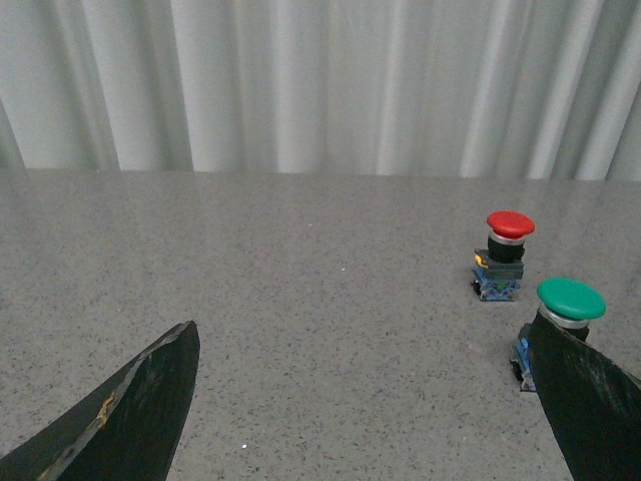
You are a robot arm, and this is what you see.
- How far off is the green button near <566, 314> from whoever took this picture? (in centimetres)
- 23.8 cm or so.
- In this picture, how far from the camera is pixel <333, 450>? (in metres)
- It's 0.237 m away.
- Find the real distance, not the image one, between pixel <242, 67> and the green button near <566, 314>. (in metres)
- Looks like 0.561 m.
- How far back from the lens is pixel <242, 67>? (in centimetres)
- Pixel <242, 67> sits about 61.5 cm away.
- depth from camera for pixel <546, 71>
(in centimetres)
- I'd say 59.4 cm.
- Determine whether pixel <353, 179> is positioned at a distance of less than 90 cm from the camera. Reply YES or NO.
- YES.
